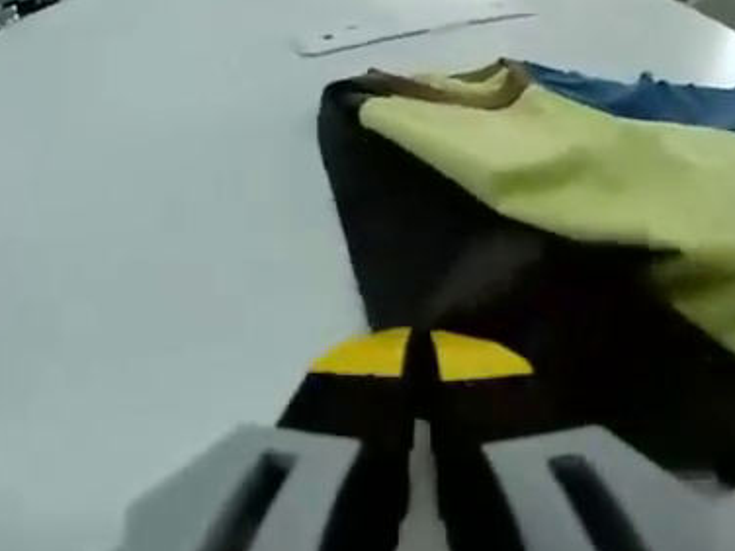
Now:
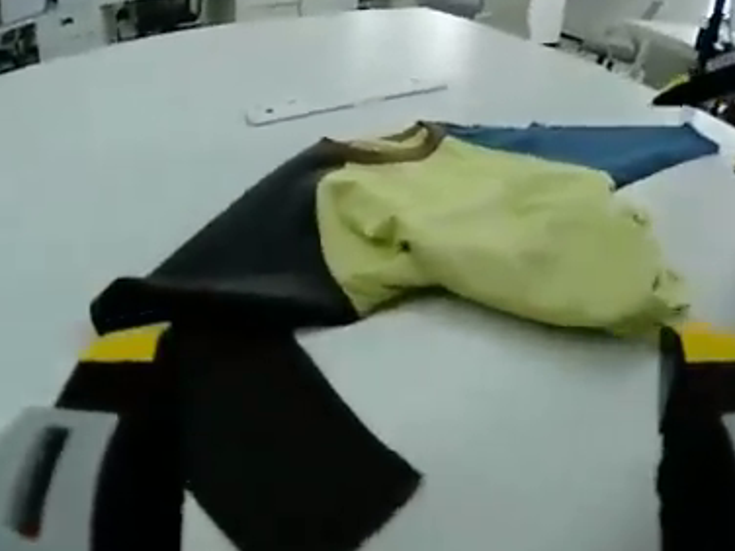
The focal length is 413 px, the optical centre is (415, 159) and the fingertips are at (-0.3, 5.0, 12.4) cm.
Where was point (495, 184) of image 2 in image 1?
[609, 148]
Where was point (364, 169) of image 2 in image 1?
[440, 113]
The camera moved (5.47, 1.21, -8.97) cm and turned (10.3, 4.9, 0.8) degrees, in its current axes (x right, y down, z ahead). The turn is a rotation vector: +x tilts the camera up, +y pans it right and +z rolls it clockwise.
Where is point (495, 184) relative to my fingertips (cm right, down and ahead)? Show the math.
Match in image 1: (609, 148)
Lens distortion: too large to triangulate
Estimated depth ≈ 35.7 cm
Right of the camera = (x - centre x) * depth / focal length = (495 - 415) * 35.7 / 413 = 6.9 cm
Down from the camera = (y - centre y) * depth / focal length = (184 - 159) * 35.7 / 413 = 2.2 cm
Offset = (right, down, depth) - fingertips = (6.9, 2.2, 35.7) - (-0.3, 5.0, 12.4) = (7.2, -2.8, 23.3) cm
Between the fingers? no
